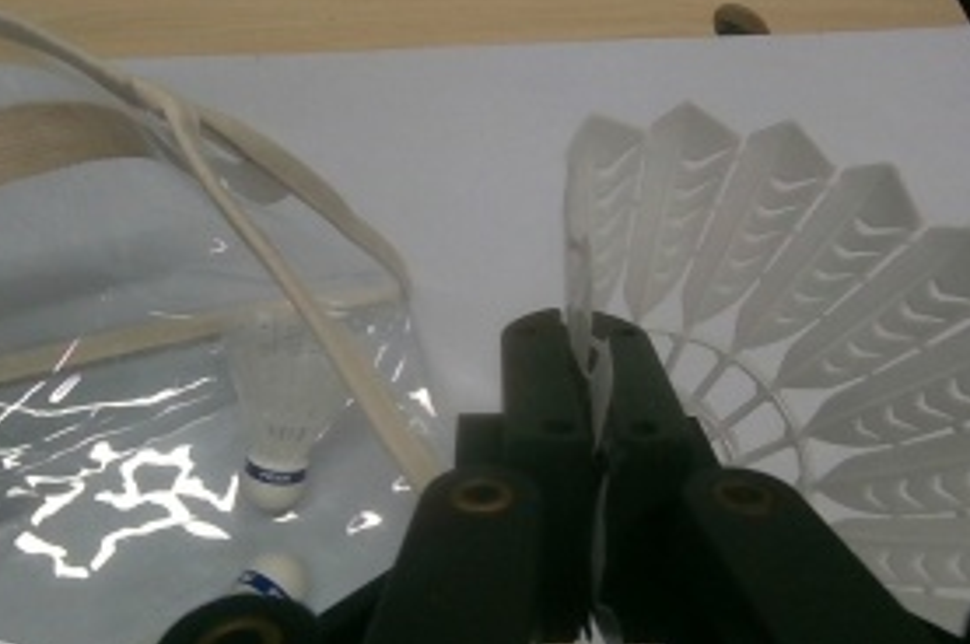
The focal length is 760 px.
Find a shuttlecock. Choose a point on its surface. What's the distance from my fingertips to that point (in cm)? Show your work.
Where the fingertips would meet: at (559, 379), depth: about 11.4 cm
Shuttlecock: at (288, 390), depth: about 31.8 cm
Ahead = object depth - fingertip depth = 31.8 - 11.4 = 20.4 cm
Right of the fingertips: about -9.6 cm
Down from the fingertips: about 1.8 cm
Total distance = sqrt(ahead^2 + right^2 + down^2) = sqrt(20.4^2 + (-9.6)^2 + 1.8^2) = 22.6 cm
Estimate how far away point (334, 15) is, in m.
0.445
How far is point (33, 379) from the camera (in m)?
0.318
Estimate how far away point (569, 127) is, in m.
0.448
